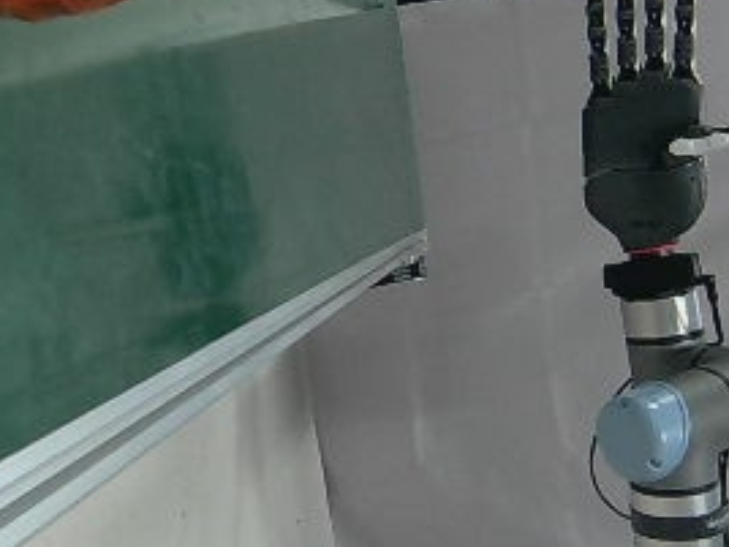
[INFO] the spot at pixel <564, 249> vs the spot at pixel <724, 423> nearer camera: the spot at pixel <724, 423>
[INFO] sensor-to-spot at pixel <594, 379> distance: 154 centimeters
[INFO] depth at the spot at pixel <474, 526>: 158 centimeters
